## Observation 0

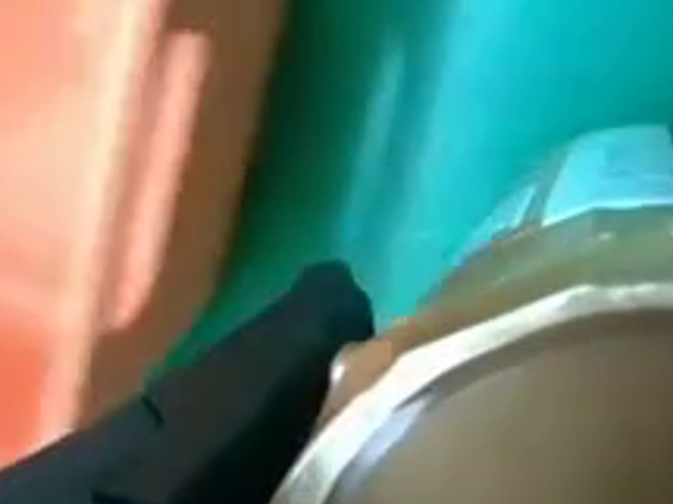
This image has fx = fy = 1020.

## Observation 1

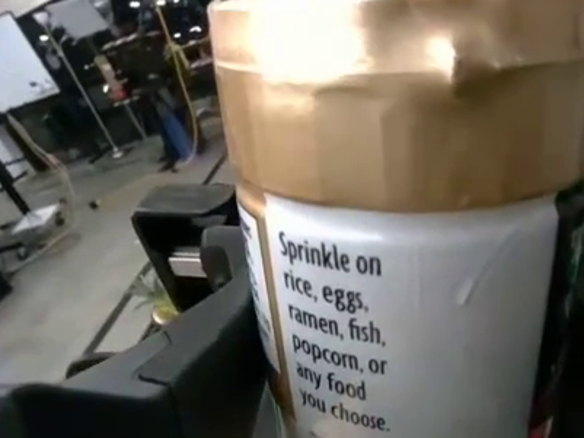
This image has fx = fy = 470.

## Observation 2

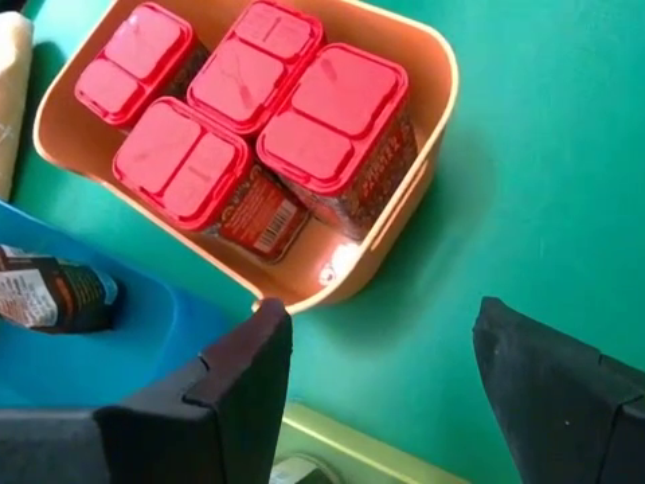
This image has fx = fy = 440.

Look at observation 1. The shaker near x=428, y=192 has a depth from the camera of 0.06 m.
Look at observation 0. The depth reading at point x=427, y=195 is 0.21 m.
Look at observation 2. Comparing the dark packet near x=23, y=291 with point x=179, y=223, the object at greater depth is the dark packet near x=23, y=291.
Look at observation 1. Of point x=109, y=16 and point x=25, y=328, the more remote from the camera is point x=109, y=16.
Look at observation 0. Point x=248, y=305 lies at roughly 0.23 m from the camera.
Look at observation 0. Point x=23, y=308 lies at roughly 0.24 m from the camera.
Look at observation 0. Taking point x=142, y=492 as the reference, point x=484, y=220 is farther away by 0.14 m.
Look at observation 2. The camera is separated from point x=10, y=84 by 0.34 m.
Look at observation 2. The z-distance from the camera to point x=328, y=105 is 0.19 m.
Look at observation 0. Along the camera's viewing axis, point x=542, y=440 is 0.06 m out.
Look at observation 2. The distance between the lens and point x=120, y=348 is 0.29 m.
